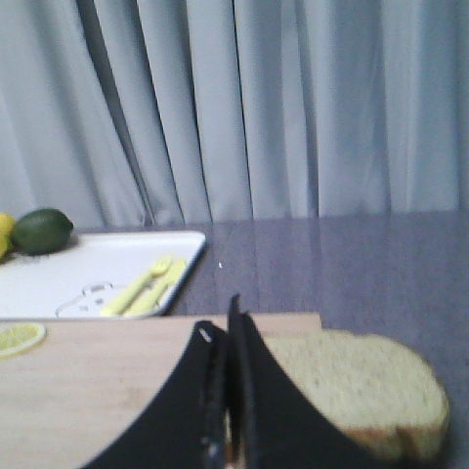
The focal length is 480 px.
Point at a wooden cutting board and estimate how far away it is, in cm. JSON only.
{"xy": [44, 407], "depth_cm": 34.2}
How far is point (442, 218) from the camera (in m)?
0.727
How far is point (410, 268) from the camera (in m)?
0.556
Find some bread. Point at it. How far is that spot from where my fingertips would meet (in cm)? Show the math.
Where the fingertips would meet: pixel (228, 355), depth ≈ 11.7 cm
Bread: pixel (373, 386), depth ≈ 30.7 cm
Forward = object depth - fingertip depth = 30.7 - 11.7 = 19.0 cm
Right of the fingertips ≈ 9.7 cm
Down from the fingertips ≈ 7.2 cm
Distance = √(forward² + right² + down²) = √(19.0² + 9.7² + 7.2²) = 22.5 cm
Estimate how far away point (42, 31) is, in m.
0.769
